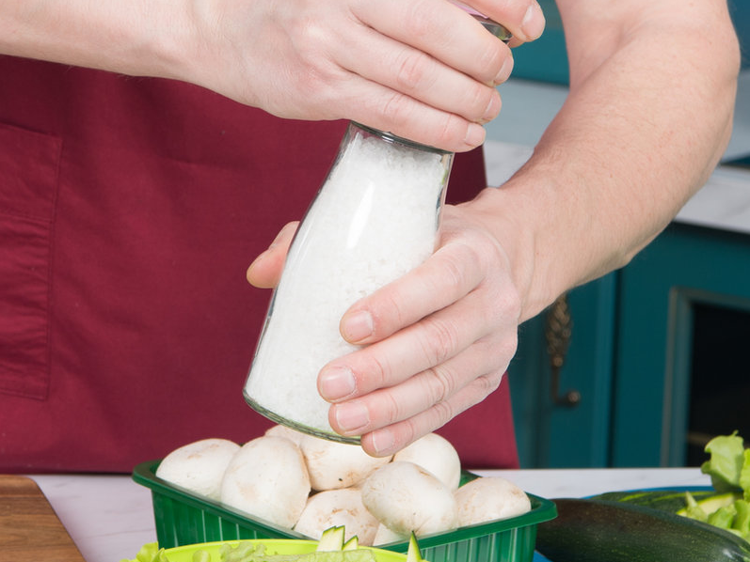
* **the spot at pixel <42, 367> camera depth:** 5.9 feet.
* **camera-to-green plastic punnet near <443, 549> distance:** 4.6 feet.
* **range the green plastic punnet near <443, 549> to the spot at pixel <710, 54>:** 1.3 feet.
* **distance camera to the spot at pixel <710, 54>:** 5.6 feet.
* **the glass salt shaker near <343, 265> depth value:** 4.5 feet.
